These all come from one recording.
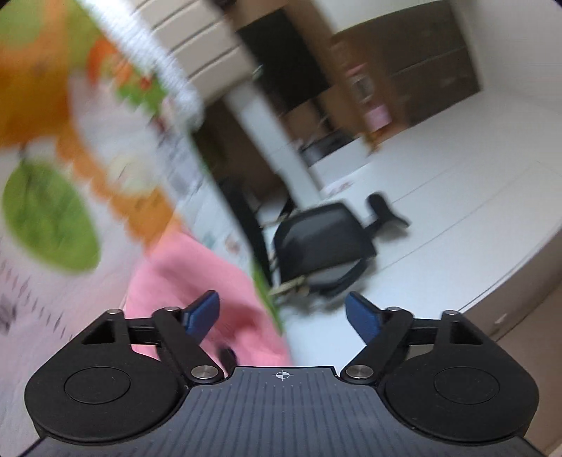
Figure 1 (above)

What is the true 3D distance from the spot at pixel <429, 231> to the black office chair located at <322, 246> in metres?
Best guess: 0.52 metres.
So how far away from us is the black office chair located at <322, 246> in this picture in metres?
About 1.19 metres from the camera.
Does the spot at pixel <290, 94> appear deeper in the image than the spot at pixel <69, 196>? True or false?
True.
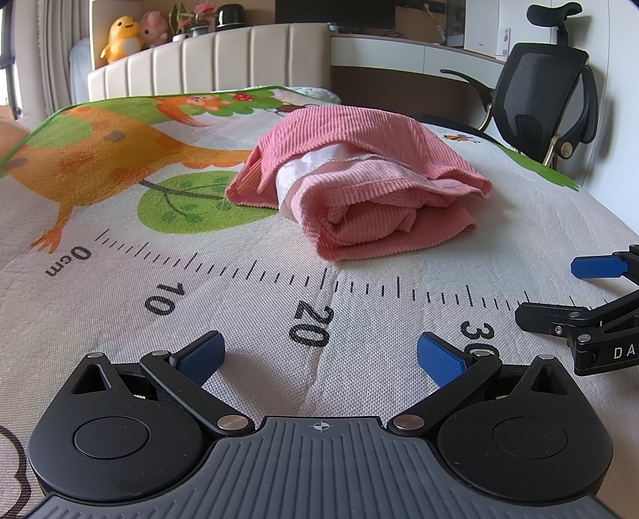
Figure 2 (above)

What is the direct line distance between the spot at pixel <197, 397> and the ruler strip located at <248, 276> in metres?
approx 0.13 metres
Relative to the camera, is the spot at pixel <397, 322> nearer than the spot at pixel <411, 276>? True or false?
True.
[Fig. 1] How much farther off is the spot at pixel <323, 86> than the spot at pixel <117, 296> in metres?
Around 1.45 metres, I think.
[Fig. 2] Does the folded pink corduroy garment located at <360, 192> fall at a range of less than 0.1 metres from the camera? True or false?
False.
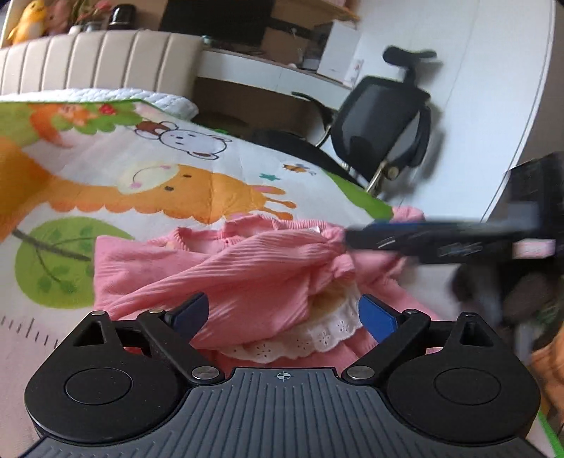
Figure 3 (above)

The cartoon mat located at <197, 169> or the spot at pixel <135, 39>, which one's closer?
Closer: the cartoon mat located at <197, 169>
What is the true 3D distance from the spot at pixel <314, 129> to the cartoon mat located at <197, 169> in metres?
It comes to 1.41 metres.
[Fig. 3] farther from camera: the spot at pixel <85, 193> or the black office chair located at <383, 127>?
The black office chair located at <383, 127> is further away.
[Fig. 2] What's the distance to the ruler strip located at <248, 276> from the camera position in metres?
Its depth is about 0.19 metres.
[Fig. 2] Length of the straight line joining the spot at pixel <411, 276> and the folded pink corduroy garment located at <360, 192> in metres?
~0.06 metres
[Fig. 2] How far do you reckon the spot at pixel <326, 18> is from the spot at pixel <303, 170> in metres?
I get 1.83 metres.
